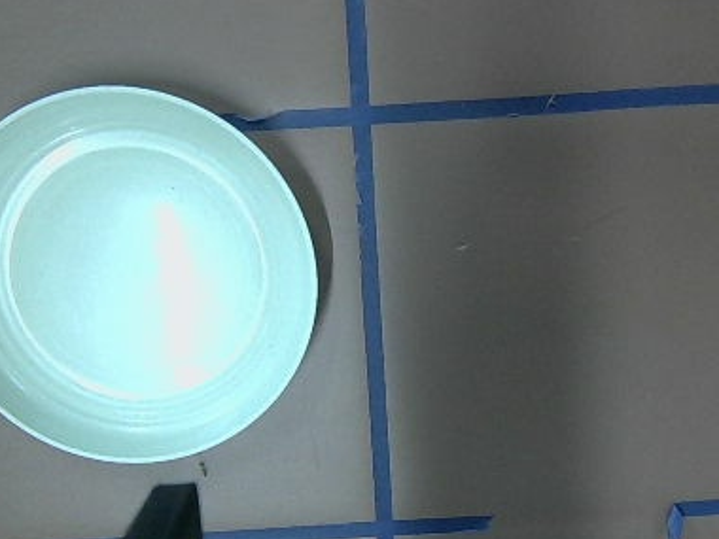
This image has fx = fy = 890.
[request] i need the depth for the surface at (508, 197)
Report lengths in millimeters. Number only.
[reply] 472
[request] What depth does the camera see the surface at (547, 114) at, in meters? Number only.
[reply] 0.463
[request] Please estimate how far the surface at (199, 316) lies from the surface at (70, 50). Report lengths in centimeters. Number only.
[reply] 15.2
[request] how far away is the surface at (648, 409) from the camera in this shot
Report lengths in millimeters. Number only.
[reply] 494
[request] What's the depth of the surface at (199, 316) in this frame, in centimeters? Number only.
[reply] 48.4
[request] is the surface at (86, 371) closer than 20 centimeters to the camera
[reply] No
